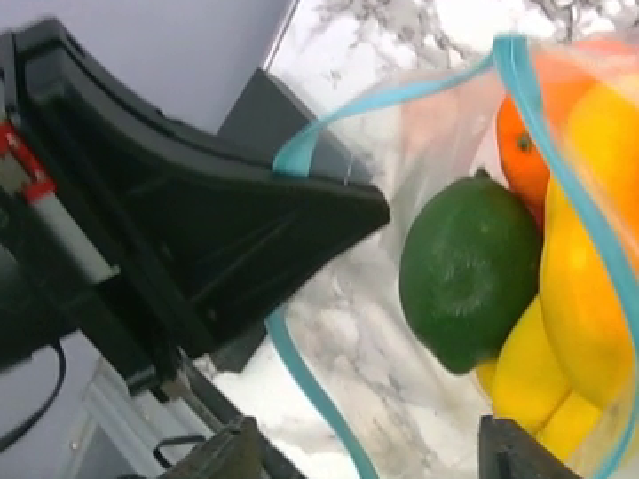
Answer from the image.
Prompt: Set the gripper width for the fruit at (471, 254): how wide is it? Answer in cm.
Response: 7.1 cm

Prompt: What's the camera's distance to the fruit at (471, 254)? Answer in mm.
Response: 292 mm

